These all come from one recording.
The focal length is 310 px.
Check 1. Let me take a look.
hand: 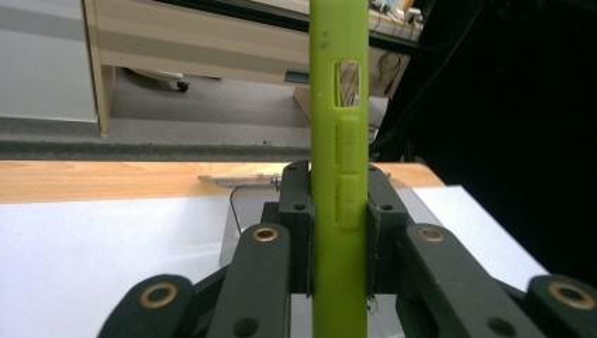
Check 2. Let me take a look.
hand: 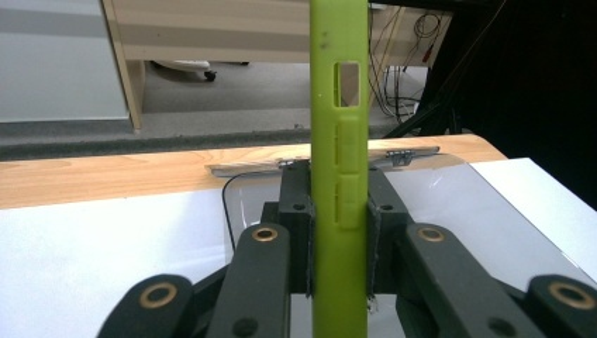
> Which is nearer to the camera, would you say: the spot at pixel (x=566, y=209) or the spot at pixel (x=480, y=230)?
spot at pixel (x=480, y=230)
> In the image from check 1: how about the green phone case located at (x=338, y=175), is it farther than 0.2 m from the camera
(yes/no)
no
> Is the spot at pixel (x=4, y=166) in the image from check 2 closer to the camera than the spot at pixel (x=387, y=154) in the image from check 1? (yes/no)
yes
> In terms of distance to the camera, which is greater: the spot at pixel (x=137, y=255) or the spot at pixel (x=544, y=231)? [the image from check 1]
spot at pixel (x=544, y=231)
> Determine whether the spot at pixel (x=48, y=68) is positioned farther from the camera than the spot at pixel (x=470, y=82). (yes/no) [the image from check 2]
no
